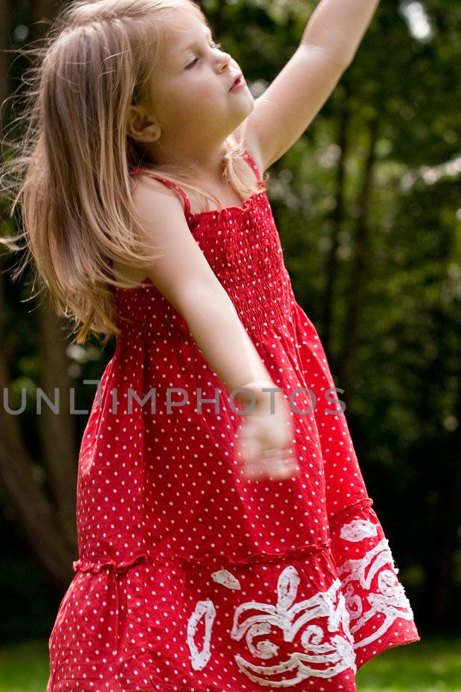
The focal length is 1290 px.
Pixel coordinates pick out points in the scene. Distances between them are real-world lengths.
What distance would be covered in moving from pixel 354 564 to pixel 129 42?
1.05 meters

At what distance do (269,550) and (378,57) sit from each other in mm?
9494

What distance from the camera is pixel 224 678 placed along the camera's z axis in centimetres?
220

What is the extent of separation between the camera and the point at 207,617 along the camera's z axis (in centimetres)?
224

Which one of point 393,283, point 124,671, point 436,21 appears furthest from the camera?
point 393,283

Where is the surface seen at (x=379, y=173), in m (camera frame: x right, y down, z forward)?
(1.82, -2.10, 15.92)

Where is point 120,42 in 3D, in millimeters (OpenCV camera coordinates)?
(-202, -557, 2377)

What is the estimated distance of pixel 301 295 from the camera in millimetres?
14578

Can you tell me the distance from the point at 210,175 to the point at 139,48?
28cm

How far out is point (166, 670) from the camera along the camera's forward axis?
7.12 feet

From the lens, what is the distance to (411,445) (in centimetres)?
1532

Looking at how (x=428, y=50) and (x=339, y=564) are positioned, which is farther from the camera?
(x=428, y=50)

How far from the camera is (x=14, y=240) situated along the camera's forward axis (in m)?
2.65

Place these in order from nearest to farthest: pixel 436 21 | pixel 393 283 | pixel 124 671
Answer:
pixel 124 671, pixel 436 21, pixel 393 283

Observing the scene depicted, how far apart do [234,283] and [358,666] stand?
74cm

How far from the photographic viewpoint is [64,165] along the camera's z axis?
7.90 ft

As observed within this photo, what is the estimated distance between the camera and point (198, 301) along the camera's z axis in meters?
2.17

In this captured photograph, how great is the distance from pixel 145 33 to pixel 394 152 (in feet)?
34.1

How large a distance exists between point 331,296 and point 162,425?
1147 cm

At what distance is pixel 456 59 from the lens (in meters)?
12.5

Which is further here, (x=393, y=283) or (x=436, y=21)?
(x=393, y=283)

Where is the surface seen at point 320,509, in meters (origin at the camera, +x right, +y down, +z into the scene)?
(0.16, 0.30, 2.34)
